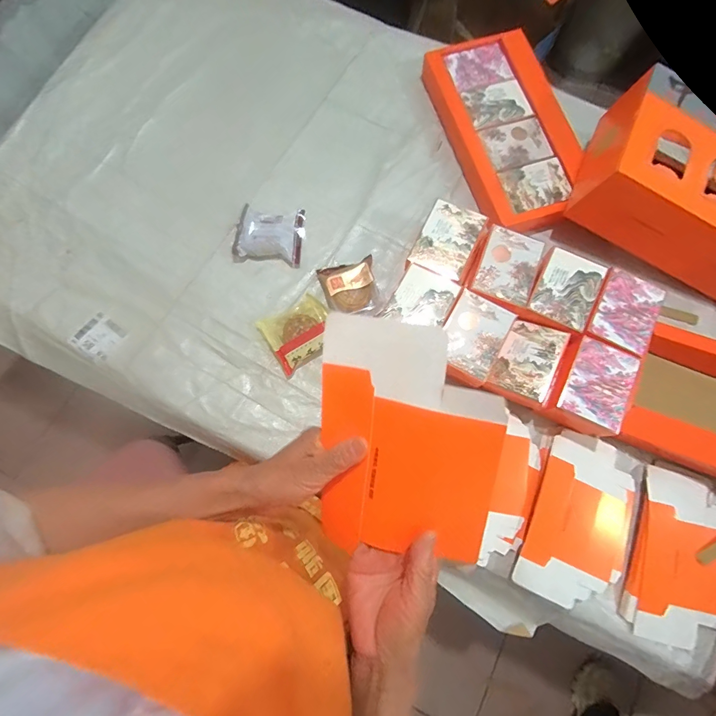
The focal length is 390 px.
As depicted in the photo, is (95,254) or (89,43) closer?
(95,254)

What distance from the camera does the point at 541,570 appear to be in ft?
2.032

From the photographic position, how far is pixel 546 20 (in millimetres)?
1531

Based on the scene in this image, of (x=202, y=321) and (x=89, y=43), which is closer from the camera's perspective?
(x=202, y=321)

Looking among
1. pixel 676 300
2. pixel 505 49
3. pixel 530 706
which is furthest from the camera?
pixel 530 706

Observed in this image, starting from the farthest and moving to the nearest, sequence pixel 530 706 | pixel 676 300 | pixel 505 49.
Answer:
pixel 530 706 → pixel 505 49 → pixel 676 300

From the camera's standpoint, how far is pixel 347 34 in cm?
89.2

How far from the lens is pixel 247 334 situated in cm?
73.0

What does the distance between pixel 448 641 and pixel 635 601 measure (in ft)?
2.617

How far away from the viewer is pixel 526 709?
1.167m

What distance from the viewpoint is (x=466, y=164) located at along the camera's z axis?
79.5 cm

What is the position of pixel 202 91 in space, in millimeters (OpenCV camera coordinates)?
(-340, -584, 844)

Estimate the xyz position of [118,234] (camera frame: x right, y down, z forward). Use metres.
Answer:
(-0.479, -0.248, 0.771)

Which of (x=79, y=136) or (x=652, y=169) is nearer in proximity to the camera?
(x=652, y=169)

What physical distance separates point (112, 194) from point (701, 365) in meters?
1.172

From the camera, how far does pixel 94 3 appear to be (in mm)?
1195

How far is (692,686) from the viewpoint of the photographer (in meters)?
0.617

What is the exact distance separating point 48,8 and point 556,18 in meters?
1.770

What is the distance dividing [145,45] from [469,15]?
4.386 feet

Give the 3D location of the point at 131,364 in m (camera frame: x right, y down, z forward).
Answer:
(-0.420, 0.013, 0.714)

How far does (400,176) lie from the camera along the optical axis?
2.628 feet

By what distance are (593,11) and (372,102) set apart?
135.0 cm

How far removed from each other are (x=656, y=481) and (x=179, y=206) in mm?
1033
